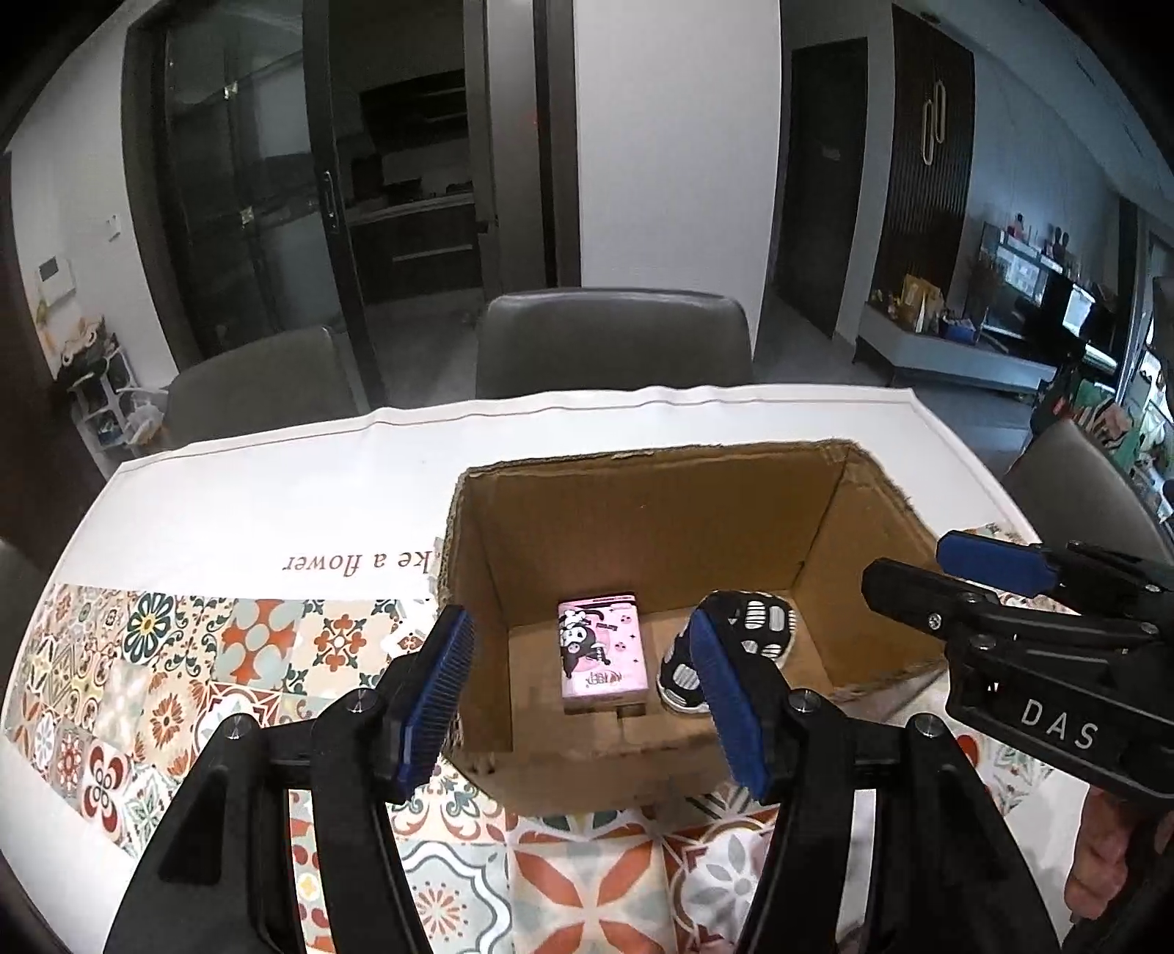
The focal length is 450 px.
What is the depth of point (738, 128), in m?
0.883
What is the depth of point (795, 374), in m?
2.085
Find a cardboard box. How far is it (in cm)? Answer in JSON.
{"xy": [792, 521], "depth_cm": 27.2}
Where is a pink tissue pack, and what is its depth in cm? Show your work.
Position in the image: (601, 647)
Edge pixels: (561, 656), (642, 648)
Apparent size = √((642 - 561)² + (656 - 648)²) = 81 px
True size ≈ 4.9 cm
Distance = focal length × true size / apparent size = 450 × 4.9 / 81 = 27.2 cm
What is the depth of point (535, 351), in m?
0.566
